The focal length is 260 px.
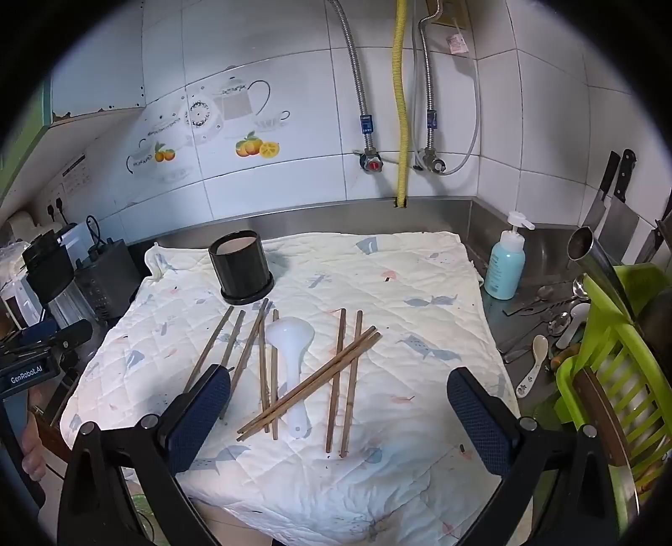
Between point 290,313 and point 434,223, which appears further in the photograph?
point 434,223

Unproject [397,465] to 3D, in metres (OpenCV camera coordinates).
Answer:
(0.062, 0.179, 0.214)

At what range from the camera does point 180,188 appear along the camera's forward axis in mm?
515

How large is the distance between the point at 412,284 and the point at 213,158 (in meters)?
0.510

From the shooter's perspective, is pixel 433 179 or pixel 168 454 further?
pixel 433 179

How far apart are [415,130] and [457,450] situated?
22.07 inches

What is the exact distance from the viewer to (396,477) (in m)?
0.203

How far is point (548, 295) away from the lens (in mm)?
393

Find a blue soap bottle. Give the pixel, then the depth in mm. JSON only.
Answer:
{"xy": [506, 265], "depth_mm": 376}

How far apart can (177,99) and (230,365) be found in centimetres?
58.5

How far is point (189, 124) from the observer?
424 millimetres

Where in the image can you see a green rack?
(622, 370)

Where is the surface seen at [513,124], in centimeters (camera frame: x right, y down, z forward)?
(32.9, -30.9, 32.1)

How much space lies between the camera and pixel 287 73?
1.253 ft

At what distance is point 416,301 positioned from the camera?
422 mm

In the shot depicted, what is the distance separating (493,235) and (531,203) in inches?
4.40

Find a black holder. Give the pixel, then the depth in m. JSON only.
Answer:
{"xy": [242, 269], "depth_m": 0.434}

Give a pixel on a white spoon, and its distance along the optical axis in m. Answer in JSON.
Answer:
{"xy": [294, 353], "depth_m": 0.359}

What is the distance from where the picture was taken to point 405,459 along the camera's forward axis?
21.7 centimetres

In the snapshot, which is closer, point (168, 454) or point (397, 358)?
point (168, 454)

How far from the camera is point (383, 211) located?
549 mm

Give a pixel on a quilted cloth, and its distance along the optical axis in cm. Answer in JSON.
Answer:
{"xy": [399, 303], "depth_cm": 42.4}
